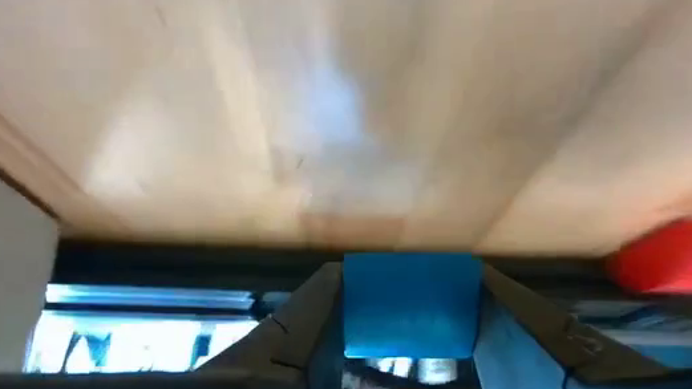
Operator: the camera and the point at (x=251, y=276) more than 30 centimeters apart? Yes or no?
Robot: No
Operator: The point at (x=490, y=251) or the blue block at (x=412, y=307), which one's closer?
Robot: The blue block at (x=412, y=307)
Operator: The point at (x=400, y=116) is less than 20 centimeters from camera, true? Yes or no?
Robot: Yes
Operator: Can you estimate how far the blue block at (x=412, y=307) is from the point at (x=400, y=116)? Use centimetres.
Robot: 4.6 centimeters
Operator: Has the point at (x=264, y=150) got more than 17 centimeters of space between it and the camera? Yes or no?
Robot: No
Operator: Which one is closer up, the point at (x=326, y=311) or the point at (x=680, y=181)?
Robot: The point at (x=326, y=311)
